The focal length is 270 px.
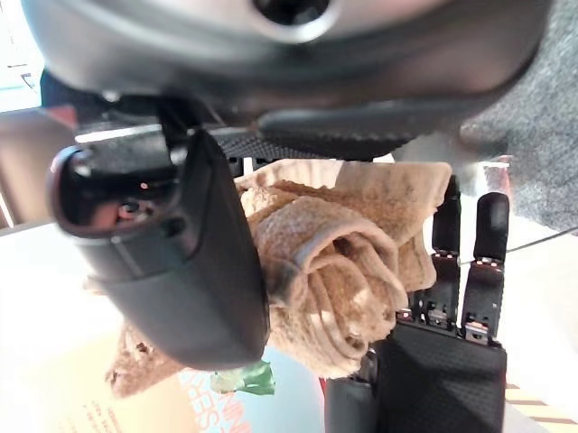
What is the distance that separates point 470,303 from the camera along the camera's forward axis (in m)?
0.159

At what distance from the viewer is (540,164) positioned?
0.487m

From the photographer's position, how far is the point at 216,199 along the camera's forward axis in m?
0.064

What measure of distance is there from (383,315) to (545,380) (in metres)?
0.794

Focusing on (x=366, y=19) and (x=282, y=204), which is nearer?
(x=366, y=19)

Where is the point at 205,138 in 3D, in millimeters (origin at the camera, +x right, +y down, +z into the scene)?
(-18, -19, 61)

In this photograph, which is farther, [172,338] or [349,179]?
[349,179]

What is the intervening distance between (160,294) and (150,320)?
0.037ft

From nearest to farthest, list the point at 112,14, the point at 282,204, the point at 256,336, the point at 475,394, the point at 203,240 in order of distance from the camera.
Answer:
1. the point at 112,14
2. the point at 203,240
3. the point at 256,336
4. the point at 282,204
5. the point at 475,394

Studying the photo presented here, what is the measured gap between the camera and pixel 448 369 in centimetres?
15.6

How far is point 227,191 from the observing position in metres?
0.068

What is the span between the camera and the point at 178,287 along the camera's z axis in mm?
61

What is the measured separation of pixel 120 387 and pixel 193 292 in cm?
8.0

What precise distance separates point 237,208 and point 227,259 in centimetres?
1.4

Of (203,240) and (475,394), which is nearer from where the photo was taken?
(203,240)

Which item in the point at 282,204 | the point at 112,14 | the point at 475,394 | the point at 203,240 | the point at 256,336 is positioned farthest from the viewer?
the point at 475,394

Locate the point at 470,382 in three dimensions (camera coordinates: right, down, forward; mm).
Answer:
(102, 88, 152)

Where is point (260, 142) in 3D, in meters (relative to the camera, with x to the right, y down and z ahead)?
(-0.008, -0.023, 0.076)

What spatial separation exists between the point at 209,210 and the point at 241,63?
0.030m

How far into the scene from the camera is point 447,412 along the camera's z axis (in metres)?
0.152

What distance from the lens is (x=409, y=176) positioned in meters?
0.113

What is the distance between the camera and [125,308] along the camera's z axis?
65 mm

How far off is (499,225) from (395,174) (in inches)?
3.16
